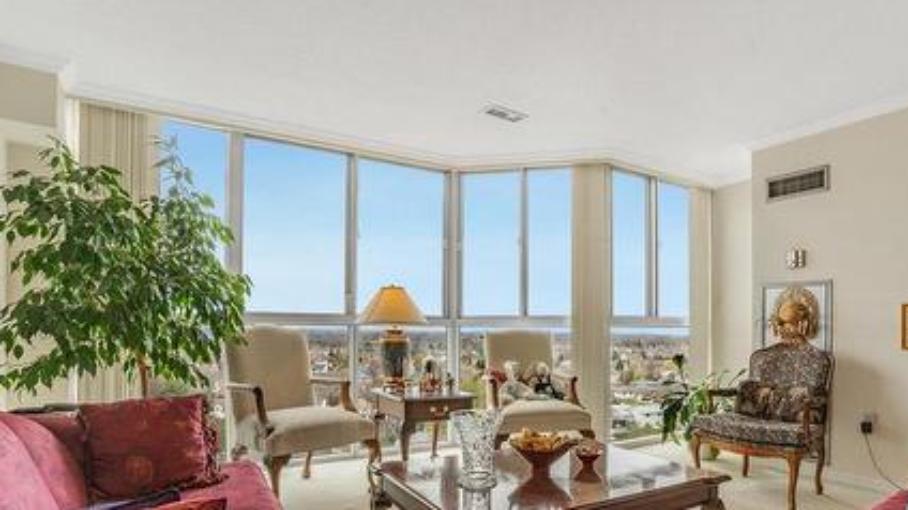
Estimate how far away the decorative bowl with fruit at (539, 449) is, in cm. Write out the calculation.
Endpoints: (507, 439), (578, 444)
True span ≈ 29.8 cm
Span in the image = √((578 - 507)² + (444 - 439)²) = 71 px
Focal length ≈ 540 px
Depth = focal length · true span / span in the image = 540 · 29.8 / 71 = 226.6 cm
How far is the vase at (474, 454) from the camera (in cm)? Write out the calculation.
Endpoints: (474, 408), (474, 491)
True span ≈ 33.9 cm
Span in the image = 491 - 408 = 83 px
Depth = focal length · true span / span in the image = 540 · 33.9 / 83 = 220.6 cm
